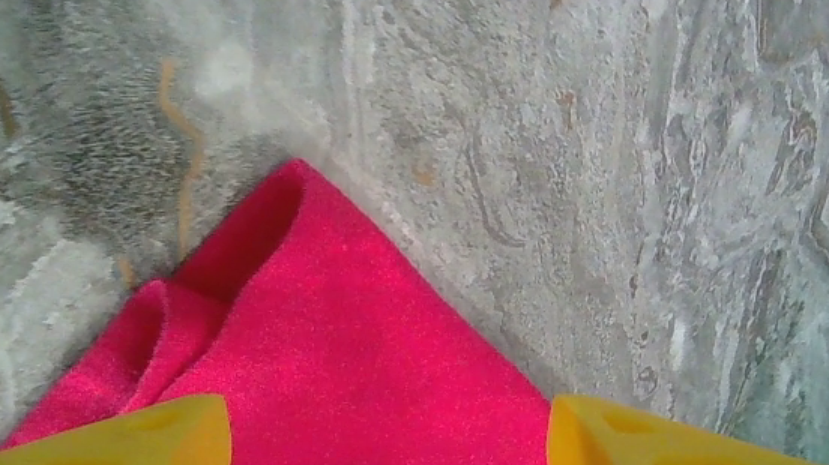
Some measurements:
Input: For the fingers to point straight at the red cloth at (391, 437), how much horizontal and vertical travel is needed (cm)? Roughly is fine. Tell me briefly.
Output: 0 cm to the right and 7 cm down, roughly.
Input: Forward distance along the tool axis, fingertips to the red cloth (cm)? Roughly is fine. Tell me briefly.
Output: 7 cm along the approach axis.
